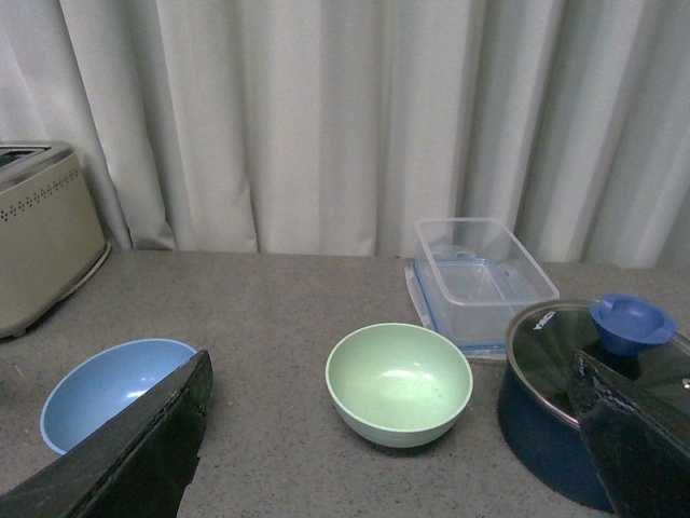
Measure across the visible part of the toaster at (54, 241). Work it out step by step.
Real span ≈ 21.9 cm
Edge pixels: (54, 142), (54, 303)
Span in pixels = 303 - 142 = 161 px
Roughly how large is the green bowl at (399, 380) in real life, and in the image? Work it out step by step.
Real span ≈ 12.8 cm
Edge pixels: (332, 351), (458, 414)
Span in pixels = √((458 - 332)² + (414 - 351)²) = 141 px
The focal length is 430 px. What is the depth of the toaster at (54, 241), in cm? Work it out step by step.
Depth = focal length × real span / span in pixels = 430 × 21.9 / 161 = 58.5 cm
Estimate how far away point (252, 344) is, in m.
0.507
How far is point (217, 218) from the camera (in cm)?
65.7
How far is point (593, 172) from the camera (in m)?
0.603
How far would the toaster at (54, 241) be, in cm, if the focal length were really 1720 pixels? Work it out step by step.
Depth = focal length × real span / span in pixels = 1720 × 21.9 / 161 = 234.0 cm
